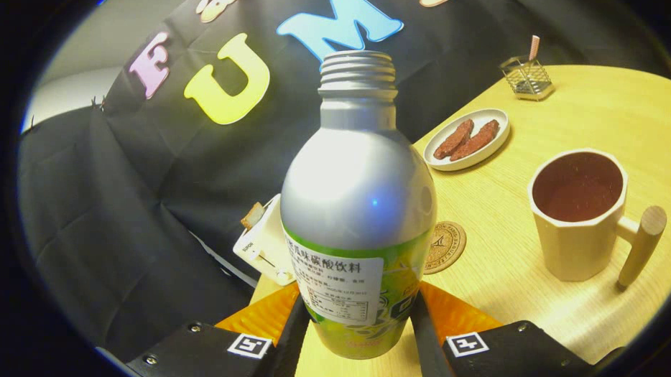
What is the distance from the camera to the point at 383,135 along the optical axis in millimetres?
79

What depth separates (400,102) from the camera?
2.174ft

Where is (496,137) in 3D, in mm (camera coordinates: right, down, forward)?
(307, -116, 370)

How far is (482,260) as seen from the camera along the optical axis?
0.218 meters

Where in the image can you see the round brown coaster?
(447, 245)

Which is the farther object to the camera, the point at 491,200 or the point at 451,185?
the point at 451,185

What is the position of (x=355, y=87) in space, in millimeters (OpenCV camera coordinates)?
(6, -39, 73)

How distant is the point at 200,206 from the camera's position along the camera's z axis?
0.819m

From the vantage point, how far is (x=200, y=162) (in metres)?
0.755

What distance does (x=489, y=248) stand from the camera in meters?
0.222

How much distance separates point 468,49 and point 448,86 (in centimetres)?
19.3

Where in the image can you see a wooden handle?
(644, 246)

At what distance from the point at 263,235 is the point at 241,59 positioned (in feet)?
2.124

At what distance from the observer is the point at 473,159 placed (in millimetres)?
358

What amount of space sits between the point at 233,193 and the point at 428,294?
800mm

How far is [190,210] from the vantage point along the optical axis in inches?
32.63

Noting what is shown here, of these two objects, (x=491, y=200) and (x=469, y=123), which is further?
(x=469, y=123)

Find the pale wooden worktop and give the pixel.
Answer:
(584, 310)

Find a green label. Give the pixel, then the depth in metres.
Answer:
(359, 291), 0.085 metres

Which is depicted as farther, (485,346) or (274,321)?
(274,321)

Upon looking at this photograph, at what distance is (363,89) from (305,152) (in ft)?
0.110
